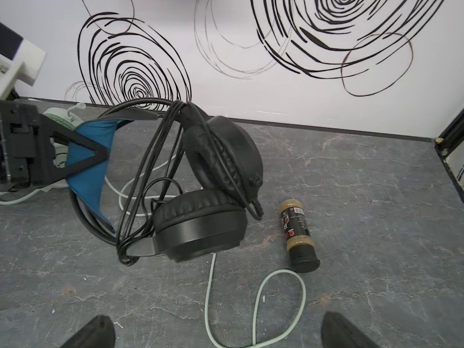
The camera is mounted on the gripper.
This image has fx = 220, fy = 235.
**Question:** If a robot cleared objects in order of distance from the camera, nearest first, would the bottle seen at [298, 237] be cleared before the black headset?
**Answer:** no

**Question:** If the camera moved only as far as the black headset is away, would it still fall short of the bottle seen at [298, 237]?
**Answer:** yes

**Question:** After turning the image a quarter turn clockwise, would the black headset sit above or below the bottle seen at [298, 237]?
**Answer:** above

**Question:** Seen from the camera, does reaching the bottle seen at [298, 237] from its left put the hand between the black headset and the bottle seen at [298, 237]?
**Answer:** yes

